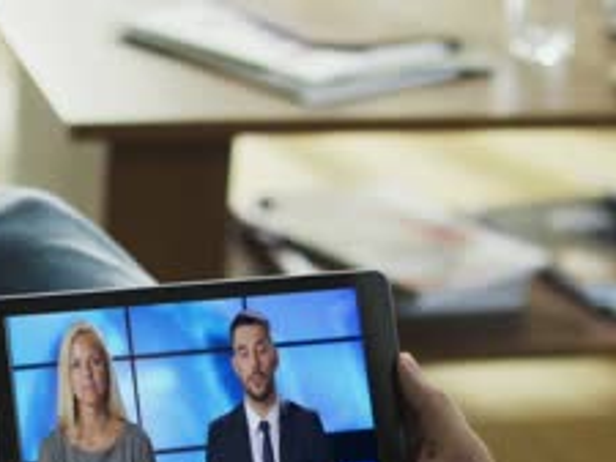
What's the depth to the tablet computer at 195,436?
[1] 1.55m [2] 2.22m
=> [1] 1.55m
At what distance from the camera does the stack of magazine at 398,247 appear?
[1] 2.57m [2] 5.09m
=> [1] 2.57m
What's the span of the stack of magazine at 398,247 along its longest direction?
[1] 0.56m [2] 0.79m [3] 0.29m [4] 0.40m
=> [3] 0.29m
